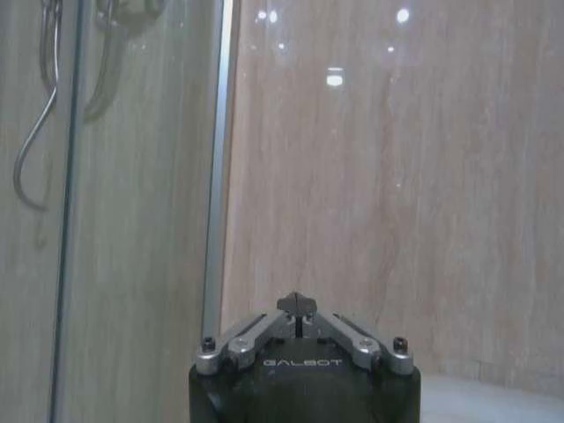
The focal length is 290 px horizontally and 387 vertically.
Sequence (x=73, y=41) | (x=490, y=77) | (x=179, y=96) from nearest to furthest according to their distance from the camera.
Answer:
(x=73, y=41)
(x=179, y=96)
(x=490, y=77)

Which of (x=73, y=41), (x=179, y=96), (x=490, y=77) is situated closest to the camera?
(x=73, y=41)

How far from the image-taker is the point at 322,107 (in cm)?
63.0

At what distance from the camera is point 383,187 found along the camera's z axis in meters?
0.60

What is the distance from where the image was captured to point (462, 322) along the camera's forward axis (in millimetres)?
572

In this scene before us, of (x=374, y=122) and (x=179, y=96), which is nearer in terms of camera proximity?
(x=179, y=96)

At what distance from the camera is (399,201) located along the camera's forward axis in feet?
1.96

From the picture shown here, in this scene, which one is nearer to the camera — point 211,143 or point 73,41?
point 73,41

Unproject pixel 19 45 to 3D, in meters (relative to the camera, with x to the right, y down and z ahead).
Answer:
(-0.713, -0.349, 0.765)

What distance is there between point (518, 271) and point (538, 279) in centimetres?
3.6

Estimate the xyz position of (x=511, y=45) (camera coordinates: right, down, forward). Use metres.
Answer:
(0.453, -0.261, 0.570)

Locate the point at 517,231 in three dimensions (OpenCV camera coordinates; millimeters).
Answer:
(458, 19, 563)

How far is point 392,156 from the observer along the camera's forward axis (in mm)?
603

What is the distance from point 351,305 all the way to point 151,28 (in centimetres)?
53.9

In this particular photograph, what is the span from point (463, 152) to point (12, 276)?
1.08m

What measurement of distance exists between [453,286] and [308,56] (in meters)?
0.48

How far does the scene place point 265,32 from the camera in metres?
0.66

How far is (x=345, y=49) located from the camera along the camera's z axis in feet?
2.05

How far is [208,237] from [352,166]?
1.085 ft

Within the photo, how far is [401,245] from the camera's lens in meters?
0.59

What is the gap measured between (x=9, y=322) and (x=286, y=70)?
82.9 cm

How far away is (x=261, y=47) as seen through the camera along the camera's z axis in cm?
66.1

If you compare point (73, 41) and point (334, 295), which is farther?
point (334, 295)
